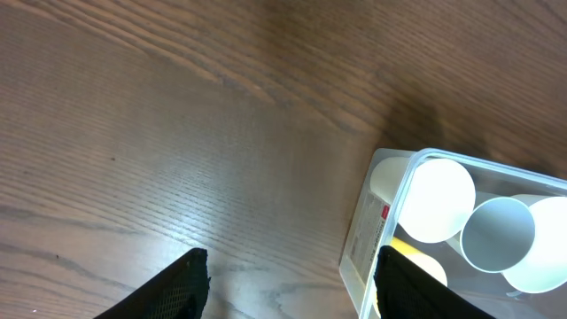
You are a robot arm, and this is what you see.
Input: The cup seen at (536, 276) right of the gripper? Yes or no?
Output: yes
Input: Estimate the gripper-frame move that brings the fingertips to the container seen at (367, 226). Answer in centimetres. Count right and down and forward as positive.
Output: [+8.7, +12.6, +17.3]
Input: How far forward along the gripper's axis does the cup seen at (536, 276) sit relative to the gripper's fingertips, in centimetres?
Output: 17.2
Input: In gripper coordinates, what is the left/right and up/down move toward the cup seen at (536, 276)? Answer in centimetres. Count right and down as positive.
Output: [+29.6, +19.9]
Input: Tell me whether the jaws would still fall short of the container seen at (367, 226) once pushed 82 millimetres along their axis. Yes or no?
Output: yes
